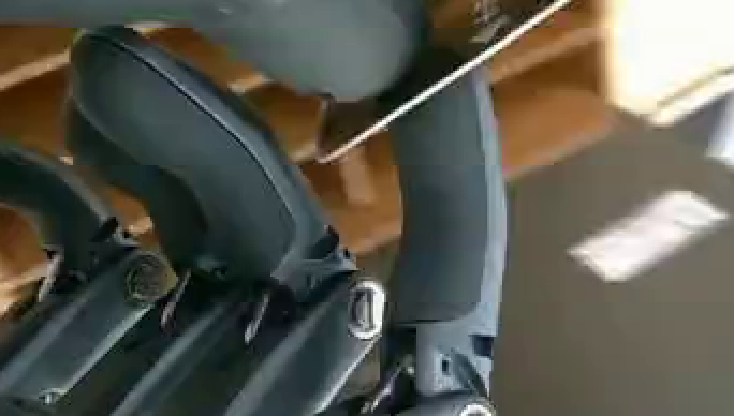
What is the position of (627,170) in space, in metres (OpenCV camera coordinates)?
(0.128, -0.018, 0.450)

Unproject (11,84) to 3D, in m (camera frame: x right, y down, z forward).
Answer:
(-0.085, -0.029, 0.228)

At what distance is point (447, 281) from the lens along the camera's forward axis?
140mm

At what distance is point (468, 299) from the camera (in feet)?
0.458

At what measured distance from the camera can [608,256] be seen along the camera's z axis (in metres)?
0.409

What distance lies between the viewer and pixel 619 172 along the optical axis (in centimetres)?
45.2

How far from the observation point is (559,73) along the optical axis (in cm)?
31.3

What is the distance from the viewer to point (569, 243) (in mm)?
422

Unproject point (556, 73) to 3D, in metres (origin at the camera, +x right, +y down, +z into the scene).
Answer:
(0.065, -0.045, 0.312)

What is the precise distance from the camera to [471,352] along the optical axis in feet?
0.453

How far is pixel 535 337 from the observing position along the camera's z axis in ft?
1.259

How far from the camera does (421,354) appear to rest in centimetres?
13.6
